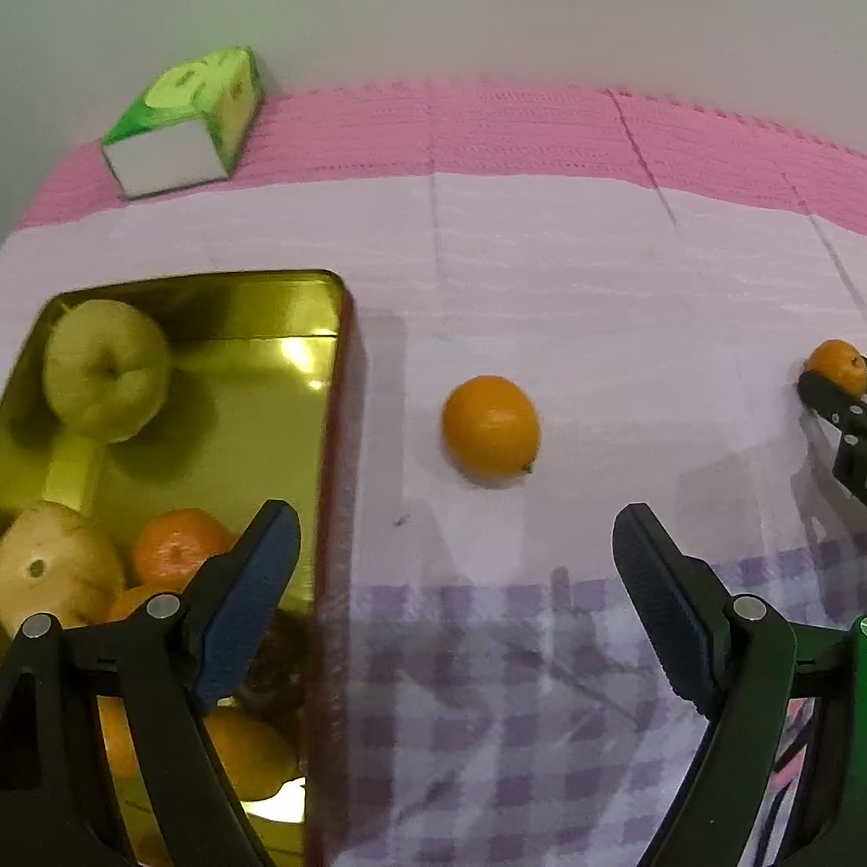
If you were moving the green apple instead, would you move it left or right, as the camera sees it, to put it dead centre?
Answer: right
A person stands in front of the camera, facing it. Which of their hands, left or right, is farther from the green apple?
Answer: left
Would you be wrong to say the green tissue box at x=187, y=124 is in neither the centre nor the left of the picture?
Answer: yes
